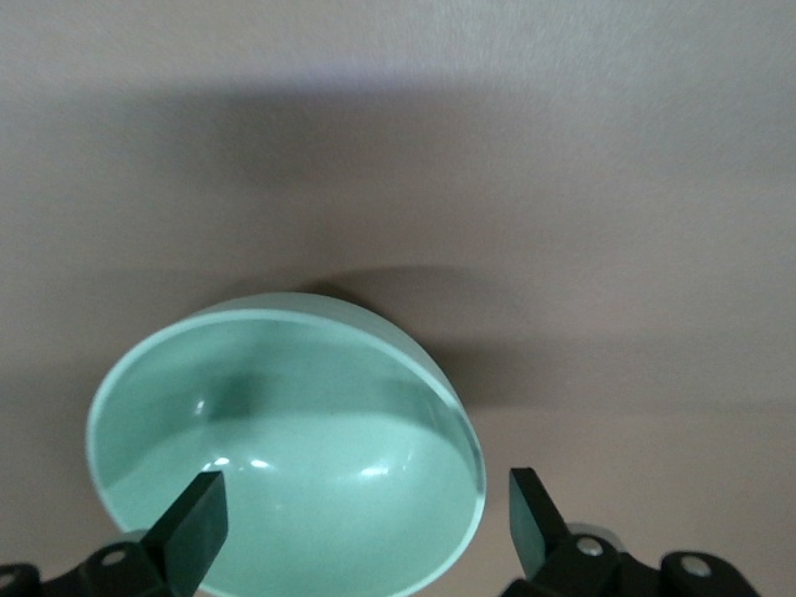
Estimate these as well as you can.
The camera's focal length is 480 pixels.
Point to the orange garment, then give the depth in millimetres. no orange garment in view
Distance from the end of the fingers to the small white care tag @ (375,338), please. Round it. not in view
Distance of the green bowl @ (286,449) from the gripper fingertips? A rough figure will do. approximately 66 mm
